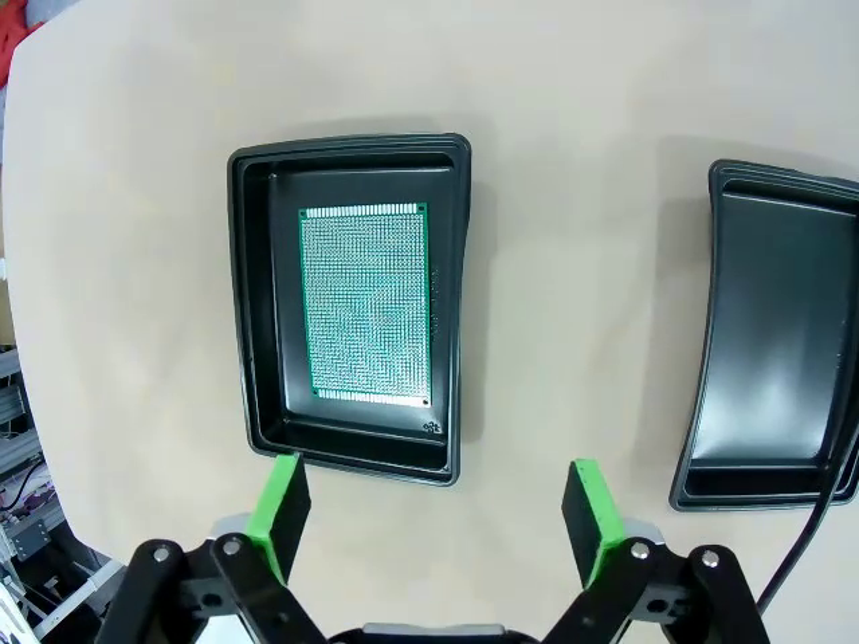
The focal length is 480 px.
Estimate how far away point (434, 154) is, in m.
0.238
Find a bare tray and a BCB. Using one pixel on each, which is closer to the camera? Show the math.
Bare tray: at (772, 349), depth ≈ 23.2 cm
BCB: at (365, 302), depth ≈ 28.2 cm
Depths: 23.2 < 28.2
Closer: bare tray
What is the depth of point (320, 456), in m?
0.286
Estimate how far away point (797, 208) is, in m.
0.209
